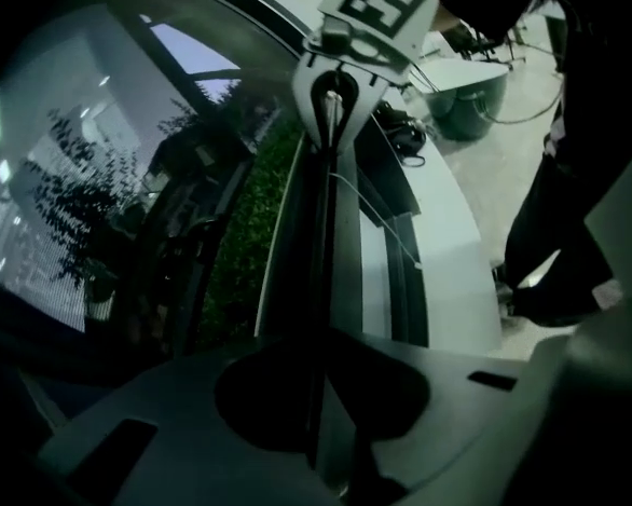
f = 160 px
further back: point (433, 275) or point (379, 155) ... point (433, 275)
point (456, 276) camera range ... 56.4 cm
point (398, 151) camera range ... 81.5 cm
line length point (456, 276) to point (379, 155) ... 58.7 cm
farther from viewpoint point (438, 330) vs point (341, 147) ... point (438, 330)
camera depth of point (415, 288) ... 63.7 cm
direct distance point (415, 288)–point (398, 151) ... 78.8 cm
